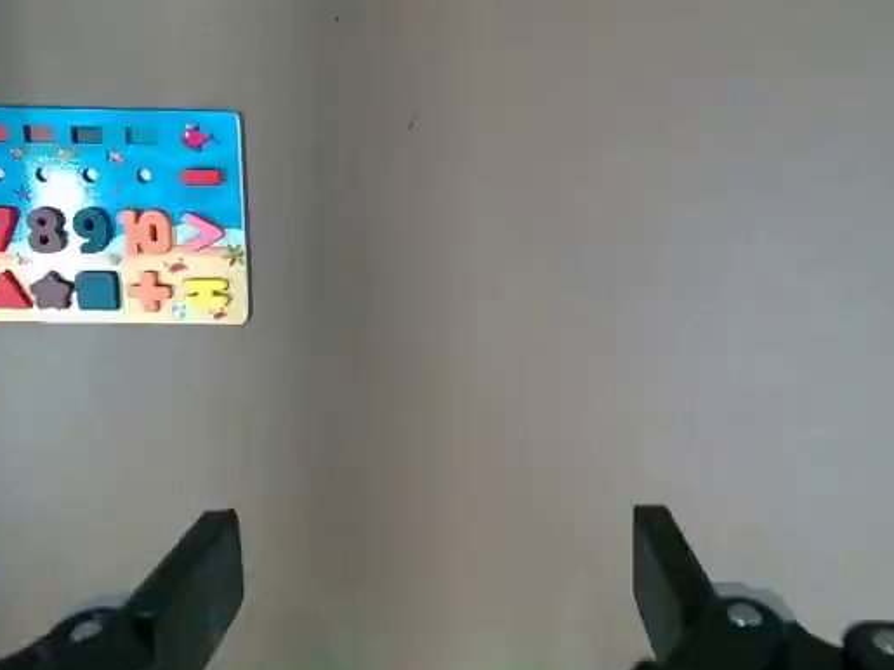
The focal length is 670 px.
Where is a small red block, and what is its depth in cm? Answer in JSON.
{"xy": [193, 176], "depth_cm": 54.9}
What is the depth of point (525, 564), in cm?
61.5
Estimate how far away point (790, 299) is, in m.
0.57
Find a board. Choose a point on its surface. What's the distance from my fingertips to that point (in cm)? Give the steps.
Where the fingertips would meet: pixel (442, 511), depth ≈ 15.6 cm
Board: pixel (101, 216), depth ≈ 55.2 cm
Forward = object depth - fingertip depth = 55.2 - 15.6 = 39.6 cm
Right of the fingertips ≈ -30.4 cm
Down from the fingertips ≈ -10.4 cm
Distance = sqrt(forward^2 + right^2 + down^2) = sqrt(39.6^2 + (-30.4)^2 + (-10.4)^2) = 51.0 cm
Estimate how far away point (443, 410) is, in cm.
58.9
